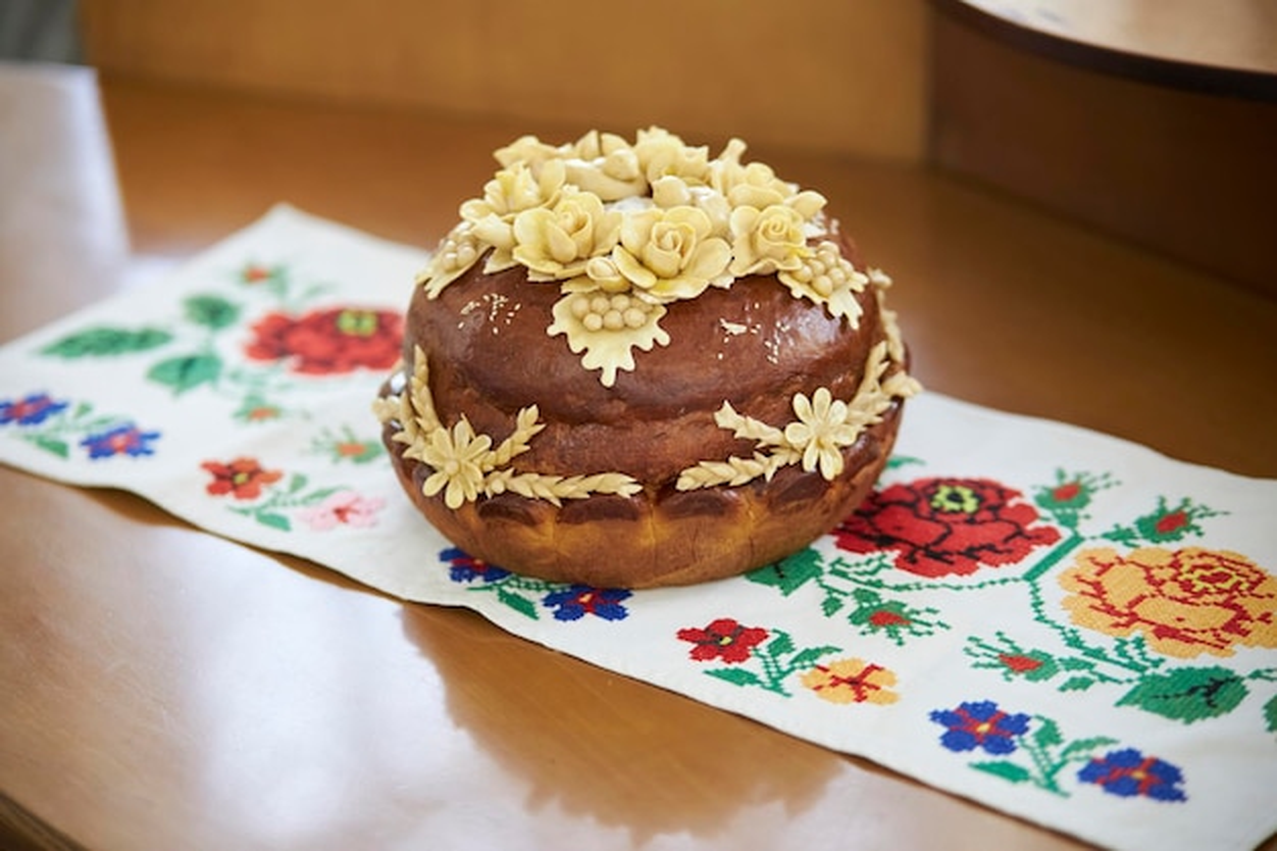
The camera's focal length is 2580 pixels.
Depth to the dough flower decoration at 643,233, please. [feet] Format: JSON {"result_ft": 4.1}
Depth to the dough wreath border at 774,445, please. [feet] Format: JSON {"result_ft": 4.2}
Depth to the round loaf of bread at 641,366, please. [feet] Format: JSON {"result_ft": 4.1}
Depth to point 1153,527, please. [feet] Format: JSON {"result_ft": 4.4}
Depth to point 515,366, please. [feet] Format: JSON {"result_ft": 4.2}
